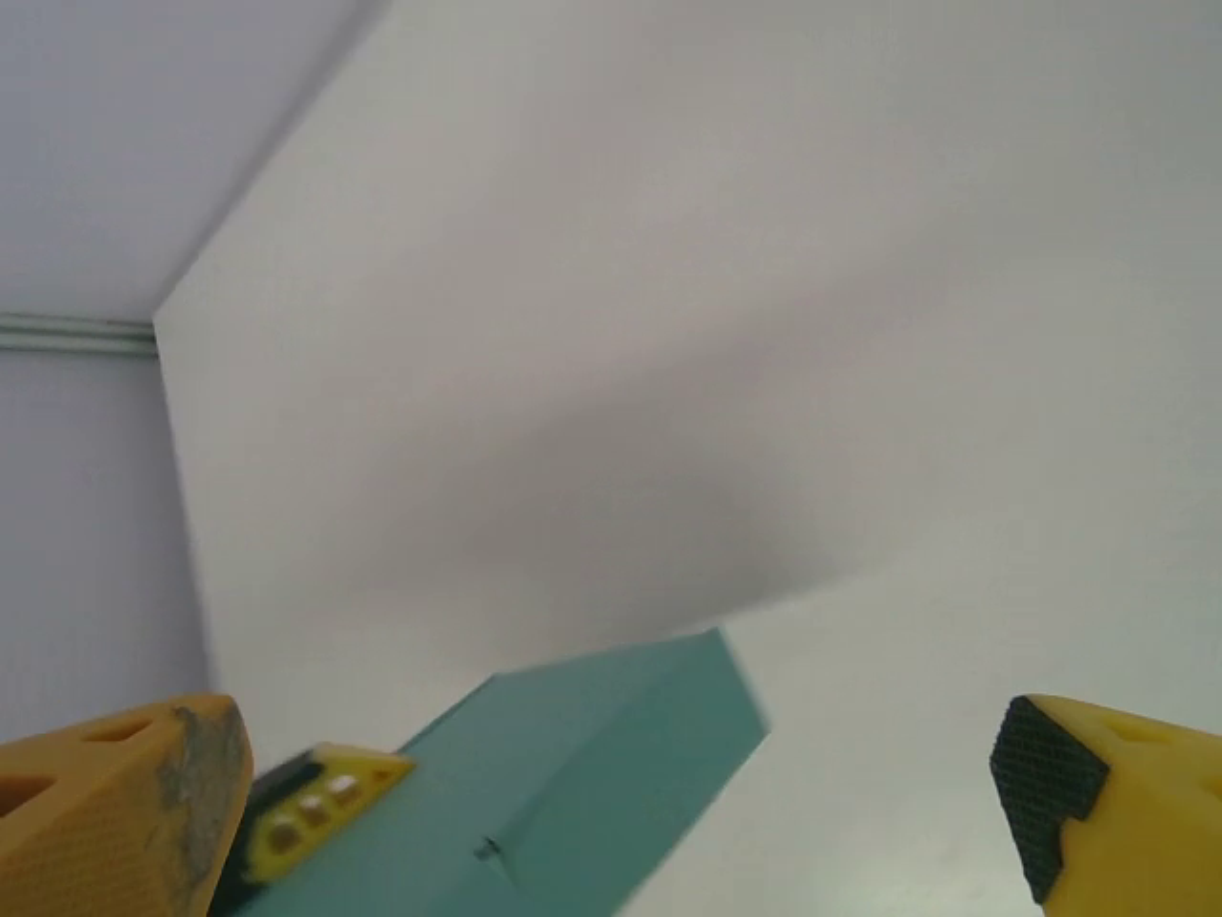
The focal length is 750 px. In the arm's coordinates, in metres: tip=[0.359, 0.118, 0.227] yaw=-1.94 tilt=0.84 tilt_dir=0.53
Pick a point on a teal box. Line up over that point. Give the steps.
Teal box: at (613, 788)
Spot straight below the gripper: (1026, 572)
Offset right in the picture ~ -0.069 m
Offset up in the picture ~ -0.048 m
Picture right, in the arm's axes = (cos(yaw), sin(yaw)) = (cos(-1.94), sin(-1.94)) = (-0.361, -0.933)
Picture up, in the arm's axes = (-sin(yaw), cos(yaw)) = (0.933, -0.361)
Move = offset right * picture right + offset up * picture up = -0.069 * (-0.361, -0.933) + (-0.048) * (0.933, -0.361) = (-0.020, 0.082) m
Goal = tip + move = (0.359, 0.118) + (-0.020, 0.082) = (0.339, 0.200) m
Length of the move = sqrt((-0.020)**2 + 0.082**2) = 0.084 m
Lined up before the move (within 0.02 m)? 0.084 >= 0.02, so no
